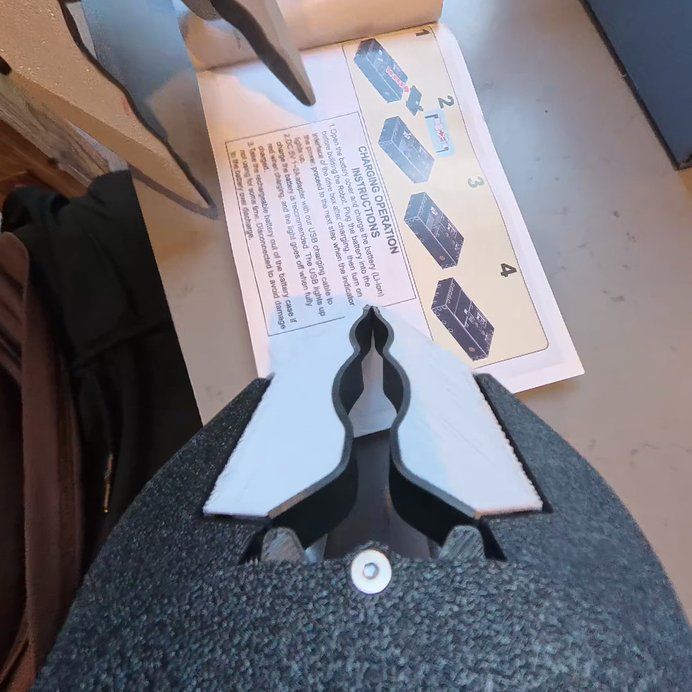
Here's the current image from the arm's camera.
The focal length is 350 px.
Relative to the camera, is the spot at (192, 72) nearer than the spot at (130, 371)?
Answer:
yes
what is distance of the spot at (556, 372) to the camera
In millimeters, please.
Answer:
145
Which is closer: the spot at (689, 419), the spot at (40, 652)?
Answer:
spot at (689, 419)
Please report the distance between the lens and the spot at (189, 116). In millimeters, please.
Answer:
186
